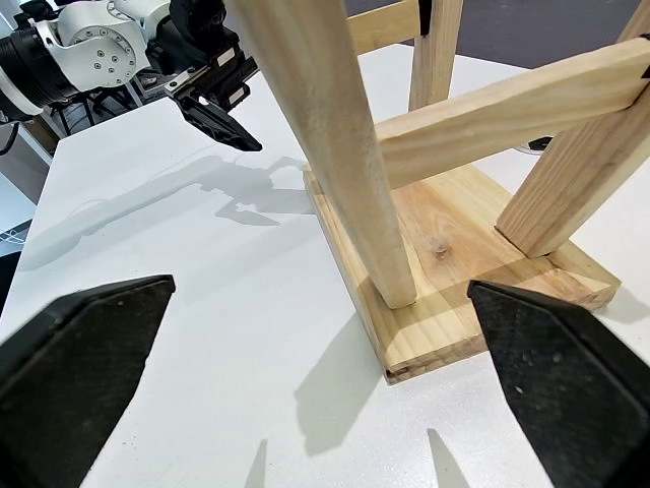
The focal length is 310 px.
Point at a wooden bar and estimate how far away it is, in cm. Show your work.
Pixel: (434, 53)
Opposite edges: (415, 52), (453, 57)
Apparent span = sqrt((453 - 415)**2 + (57 - 52)**2) = 38 px
Physical span ~ 3.1 cm
Distance from the camera = focal length * physical span / apparent span = 310 * 3.1 / 38 = 25.3 cm
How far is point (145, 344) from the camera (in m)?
0.08
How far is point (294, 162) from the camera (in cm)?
38.3
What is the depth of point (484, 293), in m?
0.09
